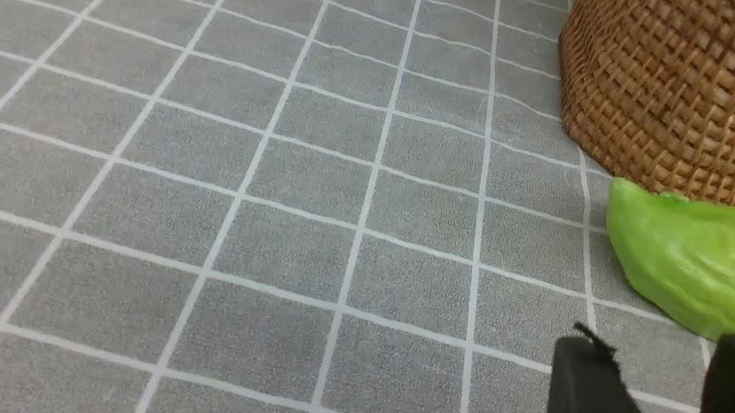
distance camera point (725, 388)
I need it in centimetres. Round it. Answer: 10 centimetres
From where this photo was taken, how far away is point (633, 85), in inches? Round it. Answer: 12 inches
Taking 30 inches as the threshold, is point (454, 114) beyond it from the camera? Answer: Nope
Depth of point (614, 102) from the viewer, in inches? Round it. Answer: 12 inches
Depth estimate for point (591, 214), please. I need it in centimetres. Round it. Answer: 31 centimetres
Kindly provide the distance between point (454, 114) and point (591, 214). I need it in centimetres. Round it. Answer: 8 centimetres
